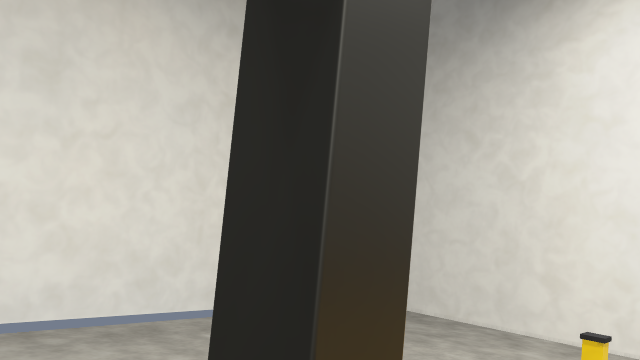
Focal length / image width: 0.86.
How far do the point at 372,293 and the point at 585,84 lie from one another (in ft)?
31.18

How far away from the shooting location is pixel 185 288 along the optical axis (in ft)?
26.49

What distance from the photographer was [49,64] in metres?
6.59

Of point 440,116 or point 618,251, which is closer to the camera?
point 618,251

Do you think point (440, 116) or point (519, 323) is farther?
point (440, 116)

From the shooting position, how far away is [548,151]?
889.1cm

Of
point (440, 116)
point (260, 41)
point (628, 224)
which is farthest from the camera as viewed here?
point (440, 116)

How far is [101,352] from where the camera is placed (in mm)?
5459

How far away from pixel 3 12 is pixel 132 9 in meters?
1.62

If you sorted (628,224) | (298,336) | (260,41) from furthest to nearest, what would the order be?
(628,224) → (260,41) → (298,336)

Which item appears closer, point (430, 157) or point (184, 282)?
point (184, 282)

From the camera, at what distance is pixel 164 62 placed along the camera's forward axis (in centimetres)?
774.3

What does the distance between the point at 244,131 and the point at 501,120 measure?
32.245ft

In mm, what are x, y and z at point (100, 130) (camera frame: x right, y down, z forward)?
(-2819, -636, 7072)

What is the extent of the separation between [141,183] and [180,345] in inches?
97.42

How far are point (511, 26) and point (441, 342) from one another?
18.197 feet

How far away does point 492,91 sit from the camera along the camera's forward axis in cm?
966.3

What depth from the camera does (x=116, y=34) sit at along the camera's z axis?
720.7 centimetres

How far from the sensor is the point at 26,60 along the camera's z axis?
639.6 centimetres

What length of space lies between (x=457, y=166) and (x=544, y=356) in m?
3.72

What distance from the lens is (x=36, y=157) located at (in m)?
6.50

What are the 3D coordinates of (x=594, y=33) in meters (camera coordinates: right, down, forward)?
(4.305, -2.298, 8.636)

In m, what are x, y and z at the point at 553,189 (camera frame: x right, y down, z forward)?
(3.717, 0.151, 8.766)
